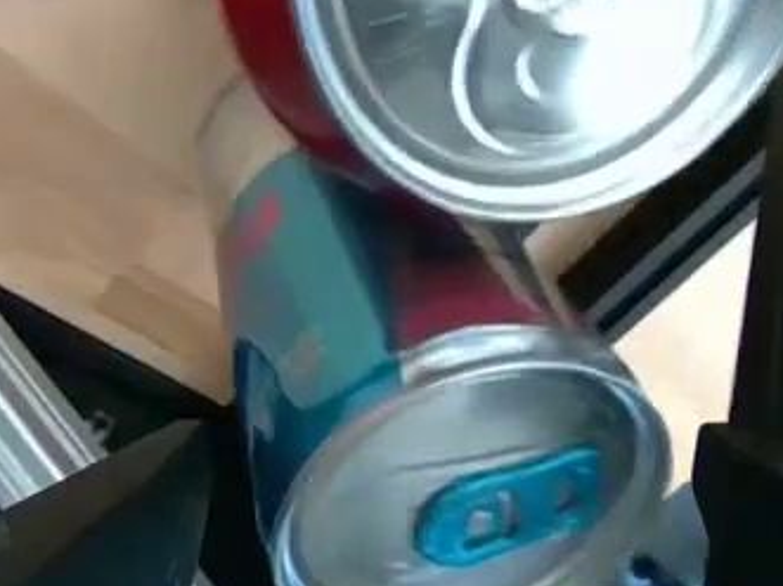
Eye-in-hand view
- The gripper tips — how far from the red can seen at x=559, y=15?
- Approximately 6.1 cm.
- Give me the depth of the silver-blue can seen at x=441, y=464.
- Approximately 9.6 cm.
